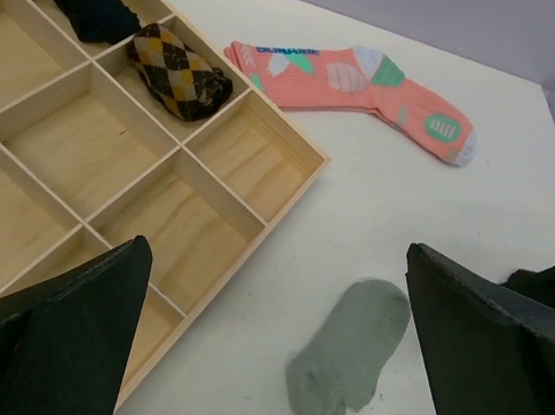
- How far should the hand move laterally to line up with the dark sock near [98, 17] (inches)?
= left: 7.4
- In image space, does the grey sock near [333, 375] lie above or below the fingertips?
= below
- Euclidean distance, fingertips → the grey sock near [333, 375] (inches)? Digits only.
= 13.0
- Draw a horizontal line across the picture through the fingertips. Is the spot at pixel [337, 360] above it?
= no
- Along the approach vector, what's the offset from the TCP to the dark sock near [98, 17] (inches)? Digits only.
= 12.8
